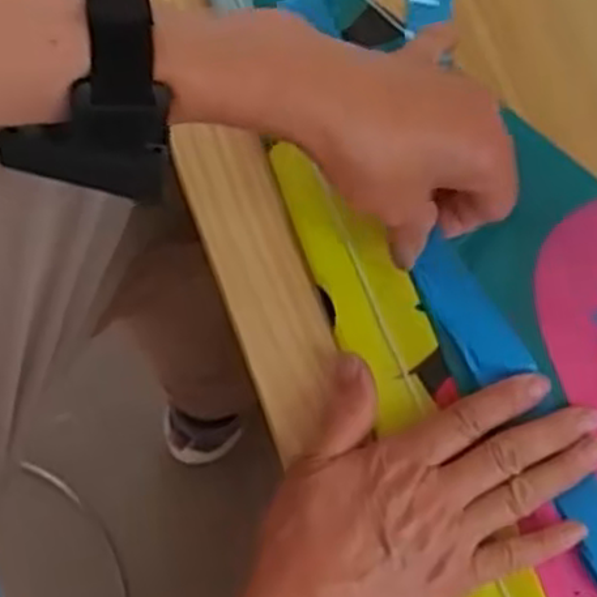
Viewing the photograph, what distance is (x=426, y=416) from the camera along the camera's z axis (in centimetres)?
45.3

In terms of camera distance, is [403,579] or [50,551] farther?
[50,551]

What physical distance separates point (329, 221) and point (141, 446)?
55.7 cm

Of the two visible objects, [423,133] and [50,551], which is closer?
[423,133]

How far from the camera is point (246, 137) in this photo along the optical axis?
18.70 inches

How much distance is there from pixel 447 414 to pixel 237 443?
534 millimetres

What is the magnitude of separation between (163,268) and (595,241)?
27.4 cm

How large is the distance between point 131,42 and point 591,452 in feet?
0.951

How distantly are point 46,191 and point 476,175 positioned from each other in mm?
228

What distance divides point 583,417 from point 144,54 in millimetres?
275

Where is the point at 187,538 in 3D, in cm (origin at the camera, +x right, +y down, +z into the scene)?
(-11.7, 25.2, 92.7)

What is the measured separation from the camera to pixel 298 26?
366mm

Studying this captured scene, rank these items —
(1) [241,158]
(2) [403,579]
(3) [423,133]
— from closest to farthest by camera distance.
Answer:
(3) [423,133], (2) [403,579], (1) [241,158]

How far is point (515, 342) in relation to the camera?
0.462m

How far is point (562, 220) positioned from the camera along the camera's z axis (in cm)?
46.5

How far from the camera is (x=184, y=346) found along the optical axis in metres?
0.813

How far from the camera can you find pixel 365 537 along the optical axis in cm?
40.6

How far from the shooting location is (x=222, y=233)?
1.525ft

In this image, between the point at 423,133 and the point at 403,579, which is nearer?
the point at 423,133

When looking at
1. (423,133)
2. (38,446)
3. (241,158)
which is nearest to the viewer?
(423,133)

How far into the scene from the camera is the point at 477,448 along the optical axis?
1.422 ft

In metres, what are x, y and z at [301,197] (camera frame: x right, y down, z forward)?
(0.001, -0.052, 0.479)

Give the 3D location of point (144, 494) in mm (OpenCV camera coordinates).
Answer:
(-165, 210, 948)
